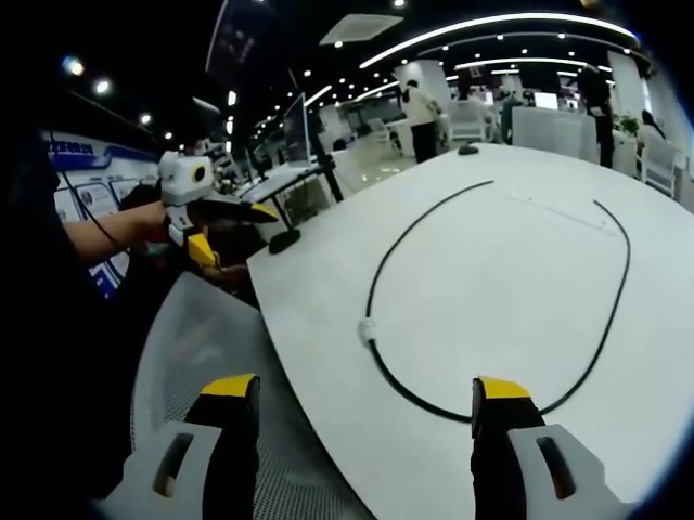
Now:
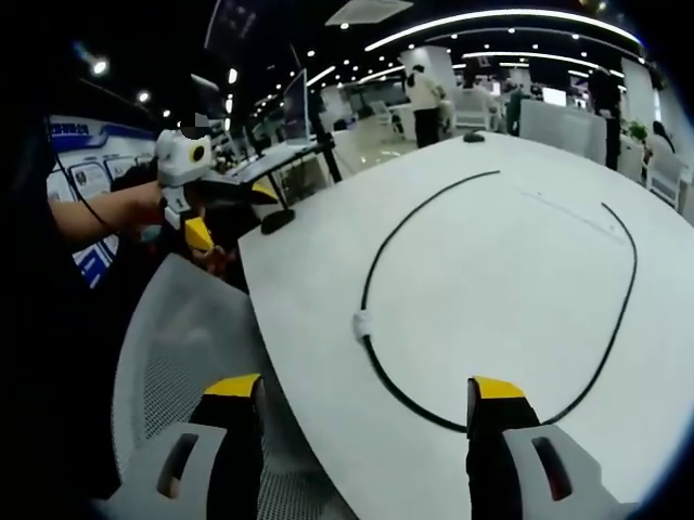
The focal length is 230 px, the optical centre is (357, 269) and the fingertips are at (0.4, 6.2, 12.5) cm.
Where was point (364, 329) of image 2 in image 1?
[369, 335]
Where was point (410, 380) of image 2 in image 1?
[415, 379]
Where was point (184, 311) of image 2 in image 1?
[201, 325]
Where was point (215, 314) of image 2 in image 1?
[230, 328]
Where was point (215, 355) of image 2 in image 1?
[231, 365]
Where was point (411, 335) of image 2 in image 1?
[414, 338]
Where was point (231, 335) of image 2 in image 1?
[245, 347]
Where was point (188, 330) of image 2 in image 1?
[204, 343]
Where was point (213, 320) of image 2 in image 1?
[228, 332]
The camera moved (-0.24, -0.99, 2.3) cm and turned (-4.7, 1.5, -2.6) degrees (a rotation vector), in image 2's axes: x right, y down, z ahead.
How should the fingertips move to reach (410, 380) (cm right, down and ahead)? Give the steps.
Same point in image 1: (415, 379)
Lens distortion: small
Without the rotation = (415, 379) rotated by (4.7, -1.5, 2.6) degrees = (402, 358)
Disparity in y = 358 − 380 = -22 px
Pixels from centre = 358 − 269 = 89 px
Depth = (focal length × move down − pixels from centre × move ahead) ÷ disparity = (230 × (-0.99) − 89 × 2.3) ÷ (-22) = (-227.7 − 204.7) ÷ (-22) = -432.4 ÷ (-22) = 19.7 cm
Right of the camera ≈ 5.1 cm
Down from the camera ≈ 10.7 cm
From the fingertips = (right, down, depth) − fingertips = (5.1, 10.7, 19.7) − (0.4, 6.2, 12.5) = (4.7, 4.5, 7.2) cm
If I closed now, would that point be between the fingertips? no
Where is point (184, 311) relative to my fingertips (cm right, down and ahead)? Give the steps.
Same point in image 1: (201, 325)
Lens distortion: large, but it has little effect on this depth
Without the rotation = (201, 325) rotated by (4.7, -1.5, 2.6) degrees = (193, 299)
Disparity in y = 299 − 311 = -12 px
Pixels from centre = 299 − 269 = 30 px
Depth = (focal length × move down − pixels from centre × move ahead) ÷ disparity = (230 × (-0.99) − 30 × 2.3) ÷ (-12) = (-227.7 − 69) ÷ (-12) = -296.7 ÷ (-12) = 24.7 cm
Right of the camera ≈ -23.7 cm
Down from the camera ≈ 5.9 cm
From the fingertips = (right, down, depth) − fingertips = (-23.7, 5.9, 24.7) − (0.4, 6.2, 12.5) = (-24.1, -0.3, 12.2) cm
If I closed now, would that point be between the fingertips? no
